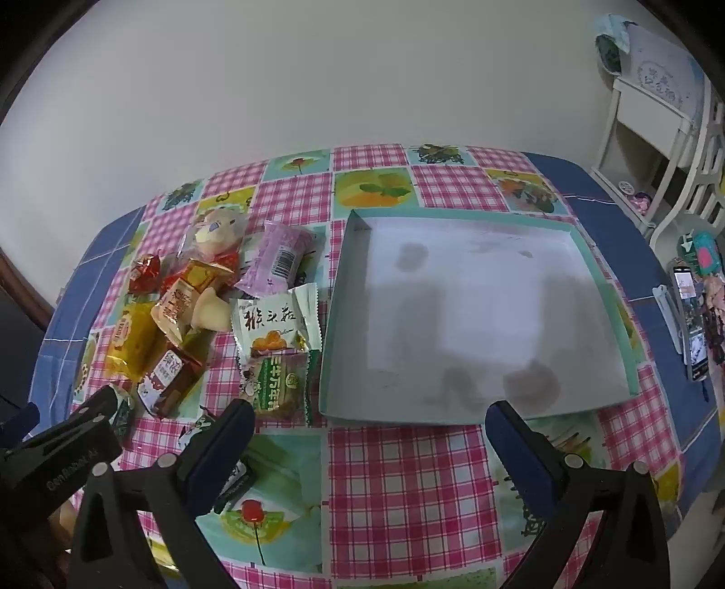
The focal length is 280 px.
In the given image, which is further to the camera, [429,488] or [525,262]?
[525,262]

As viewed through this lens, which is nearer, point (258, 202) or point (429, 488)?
point (429, 488)

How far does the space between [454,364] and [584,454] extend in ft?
0.498

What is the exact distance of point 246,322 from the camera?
0.239 metres

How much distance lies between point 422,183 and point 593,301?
0.280 metres

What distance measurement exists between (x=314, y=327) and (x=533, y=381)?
0.200 meters

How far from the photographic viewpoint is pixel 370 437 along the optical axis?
0.661 ft

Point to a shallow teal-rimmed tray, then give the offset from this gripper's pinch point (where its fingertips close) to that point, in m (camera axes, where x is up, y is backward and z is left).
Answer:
[338, 317], offset (0.038, -0.122, 0.027)

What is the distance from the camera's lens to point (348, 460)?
192mm

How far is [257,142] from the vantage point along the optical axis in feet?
1.350

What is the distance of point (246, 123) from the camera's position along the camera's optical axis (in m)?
0.376

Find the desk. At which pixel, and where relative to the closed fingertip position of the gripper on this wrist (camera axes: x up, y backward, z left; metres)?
(408, 476), offset (-0.079, -0.051, -0.029)

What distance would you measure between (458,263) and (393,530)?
25.7cm

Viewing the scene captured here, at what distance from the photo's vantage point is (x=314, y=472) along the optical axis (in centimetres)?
18.7

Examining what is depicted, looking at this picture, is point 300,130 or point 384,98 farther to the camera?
point 300,130

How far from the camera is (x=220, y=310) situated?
24.8 cm

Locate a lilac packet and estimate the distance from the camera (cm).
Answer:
(277, 258), 26.4 cm

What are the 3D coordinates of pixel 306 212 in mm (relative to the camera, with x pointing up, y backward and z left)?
(143, -350, 82)

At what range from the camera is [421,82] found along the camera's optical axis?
1.126 ft

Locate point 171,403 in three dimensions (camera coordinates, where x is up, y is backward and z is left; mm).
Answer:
(-83, -217, 193)
